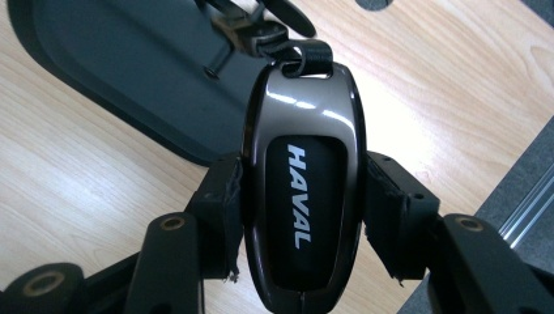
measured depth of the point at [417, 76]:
30.9 centimetres
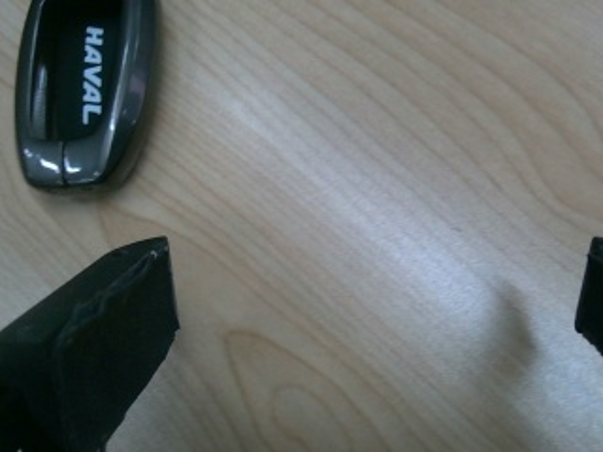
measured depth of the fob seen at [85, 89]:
13.8 centimetres
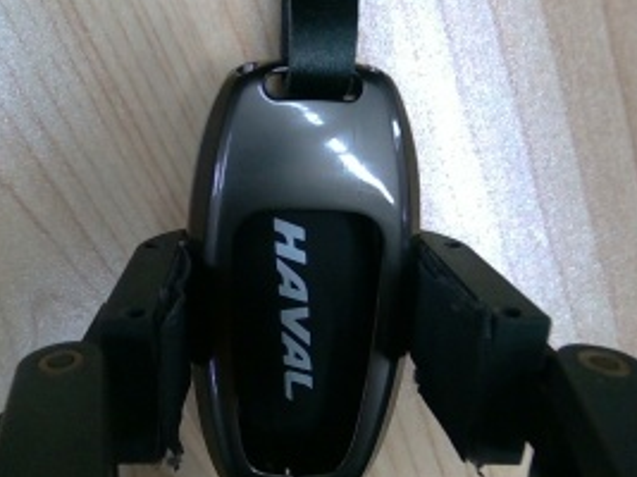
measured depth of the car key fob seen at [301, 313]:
8.0 centimetres
